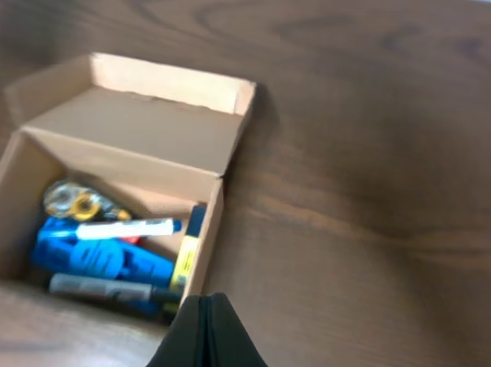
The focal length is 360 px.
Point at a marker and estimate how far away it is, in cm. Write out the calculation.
Position in the image: (94, 231)
Endpoints: (38, 234), (180, 226)
Size in the image = √((180 - 38)² + (234 - 226)²) = 142 px
Real size ≈ 14.8 cm
Distance from the camera = focal length × real size / size in the image = 360 × 14.8 / 142 = 37.5 cm
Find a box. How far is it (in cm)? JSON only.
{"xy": [130, 123], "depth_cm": 35.0}
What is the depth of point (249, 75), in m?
0.436
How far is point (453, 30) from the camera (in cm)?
43.8
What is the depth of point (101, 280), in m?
0.339
